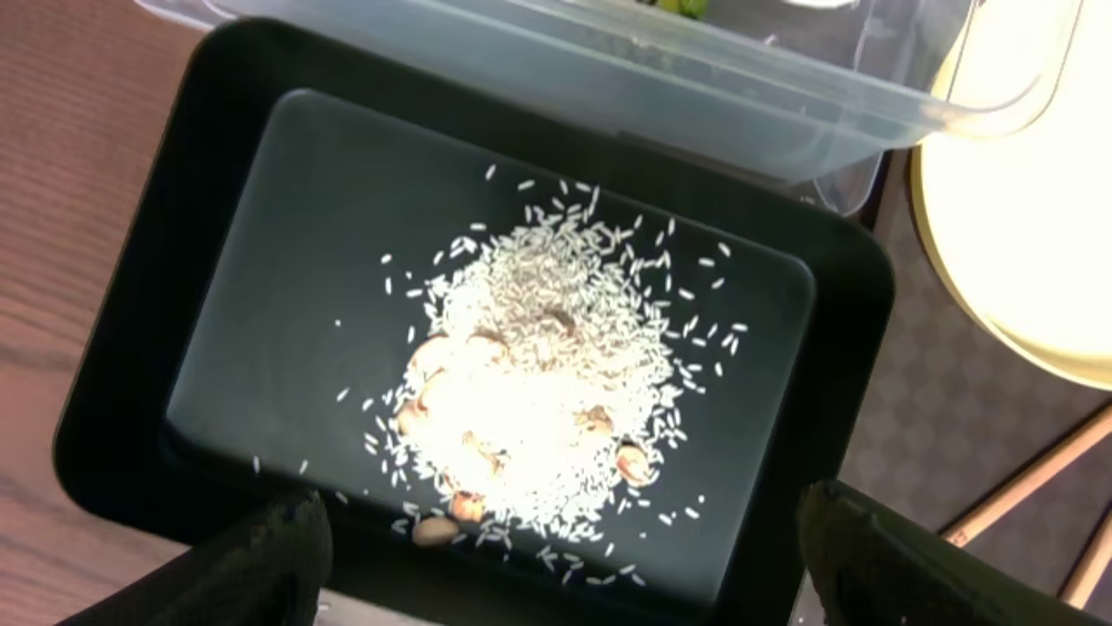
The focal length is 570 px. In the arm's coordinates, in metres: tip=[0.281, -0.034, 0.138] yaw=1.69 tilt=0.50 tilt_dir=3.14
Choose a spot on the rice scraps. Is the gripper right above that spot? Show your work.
Rice scraps: at (541, 383)
Going straight down, the gripper lands at: (535, 407)
Gap right in the picture ≈ 0.002 m
Gap up in the picture ≈ 0.010 m
Picture right, in the arm's axes = (cos(yaw), sin(yaw)) = (cos(1.69), sin(1.69)) = (-0.119, 0.993)
Picture up, in the arm's axes = (-sin(yaw), cos(yaw)) = (-0.993, -0.119)
Move = gap right · picture right + gap up · picture up = 0.002 · (-0.119, 0.993) + 0.010 · (-0.993, -0.119) = (-0.010, 0.001) m
Goal = tip + move = (0.281, -0.034) + (-0.010, 0.001) = (0.271, -0.033) m
Length of the move = √((-0.010)² + 0.001²) = 0.010 m
Lined up (within 0.02 m)? 0.010 < 0.02, so yes
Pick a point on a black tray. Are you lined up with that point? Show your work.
Black tray: at (191, 226)
Going straight down, the gripper lands at: (535, 407)
Gap right in the picture ≈ -0.136 m
Gap up in the picture ≈ 0.071 m
Picture right, in the arm's axes = (cos(yaw), sin(yaw)) = (cos(1.69), sin(1.69)) = (-0.119, 0.993)
Picture up, in the arm's axes = (-sin(yaw), cos(yaw)) = (-0.993, -0.119)
Move = gap right · picture right + gap up · picture up = -0.136 · (-0.119, 0.993) + 0.071 · (-0.993, -0.119) = (-0.054, -0.143) m
Goal = tip + move = (0.281, -0.034) + (-0.054, -0.143) = (0.227, -0.177) m
Length of the move = √((-0.054)² + (-0.143)²) = 0.153 m
Lined up (within 0.02 m)? 0.153 ≥ 0.02, so no
